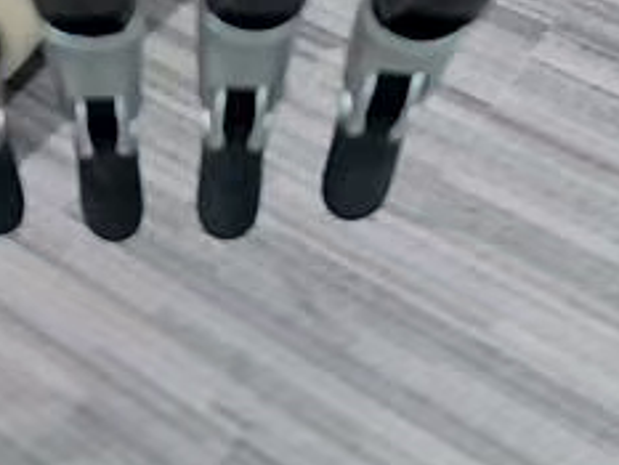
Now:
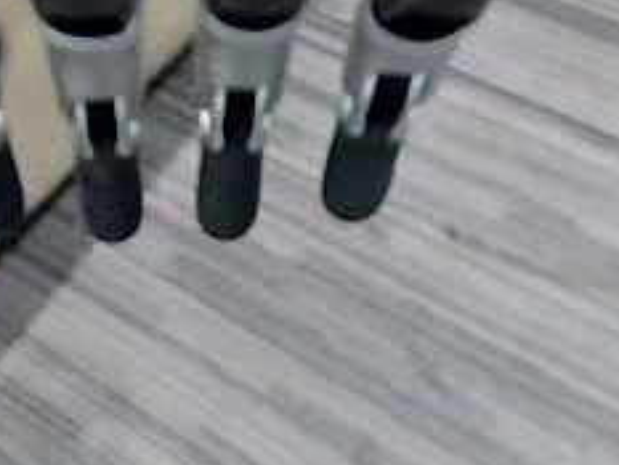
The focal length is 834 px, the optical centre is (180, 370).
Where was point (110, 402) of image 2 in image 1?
[14, 322]
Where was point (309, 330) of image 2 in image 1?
[200, 262]
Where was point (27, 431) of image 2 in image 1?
out of view
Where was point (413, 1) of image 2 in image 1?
on the gripper
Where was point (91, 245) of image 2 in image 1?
hidden
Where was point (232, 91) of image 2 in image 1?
on the gripper
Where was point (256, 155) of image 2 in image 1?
on the gripper
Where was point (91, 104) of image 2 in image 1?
on the gripper
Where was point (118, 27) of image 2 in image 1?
on the gripper
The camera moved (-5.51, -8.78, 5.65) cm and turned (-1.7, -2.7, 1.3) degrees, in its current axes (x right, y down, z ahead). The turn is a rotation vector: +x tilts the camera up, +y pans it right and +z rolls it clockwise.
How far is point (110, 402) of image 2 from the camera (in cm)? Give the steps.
Same point in image 1: (14, 322)
Lens distortion: small
Corrected for the turn = (14, 322) rotated by (1.7, 2.7, -1.3) degrees = (53, 301)
Shift in y = 301 - 402 = -101 px
Pixels from centre = 301 - 370 = -69 px
Depth = (focal length · move down - pixels from centre · move ahead) / shift = (834 · (-8.78) - (-69) · 5.65) / (-101) = (-7322.52 - (-389.85)) / (-101) = -6932.67 / (-101) = 68.6 cm
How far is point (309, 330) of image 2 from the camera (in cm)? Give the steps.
Same point in image 1: (200, 262)
Lens distortion: small
Corrected for the turn = (200, 262) rotated by (1.7, 2.7, -1.3) degrees = (237, 236)
Shift in y = 236 - 330 = -94 px
Pixels from centre = 236 - 370 = -134 px
Depth = (focal length · move down - pixels from centre · move ahead) / shift = (834 · (-8.78) - (-134) · 5.65) / (-94) = (-7322.52 - (-757.1)) / (-94) = -6565.42 / (-94) = 69.8 cm
